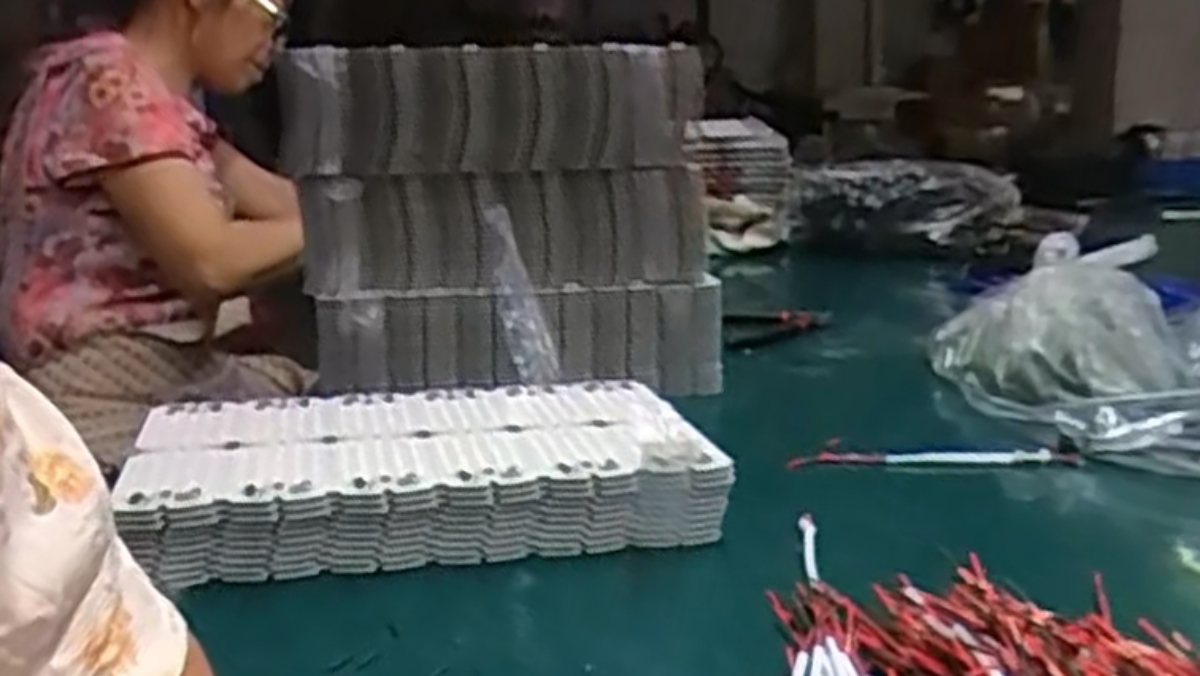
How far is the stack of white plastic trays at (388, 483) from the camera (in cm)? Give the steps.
Edges: (112, 507), (728, 455)
Actual span ≈ 33.6 cm
Span in pixels = sqrt((728 - 112)^2 + (507 - 455)^2) = 618 px
Focal length ≈ 1140 px
Distance from the camera = focal length * actual span / span in pixels = 1140 * 33.6 / 618 = 62.0 cm
